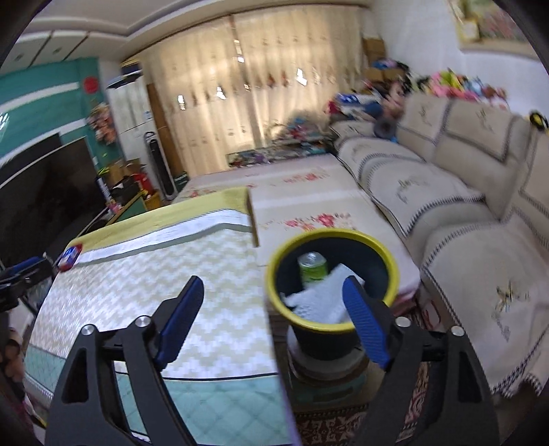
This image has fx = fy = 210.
1. Along the viewing direction, how far away is the yellow-rimmed dark bin at pixel <274, 274>? Answer in a sentence.
That's 0.4 meters.
2. Which is farther away in this picture, the spot at pixel <163, 182> or the green can at pixel <312, 269>? Answer in a sentence.
The spot at pixel <163, 182> is deeper.
3. Is the gap between the camera and the spot at pixel <202, 128> smaller than 1.1 meters?
no
4. Distance to the spot at pixel <290, 48> exceeds distance to the spot at pixel <364, 371> by how much? Answer in a sentence.
That's about 1.5 meters.
5. what's the real distance the spot at pixel <202, 128> to the green can at pixel <312, 269>
Answer in a sentence.
The distance is about 2.7 meters.
6. Say which is more distant from the camera: the spot at pixel <347, 216> or the spot at pixel <210, 55>. Answer in a sentence.
The more distant is the spot at pixel <210, 55>.
7. Along the viewing direction, how far away is the spot at pixel <218, 139>? Tell me briefly.
Approximately 2.6 meters.
8. Could you work out the distance between the yellow-rimmed dark bin at pixel <274, 274> and the spot at pixel <364, 371>? Tell me briefly.
About 0.4 meters.
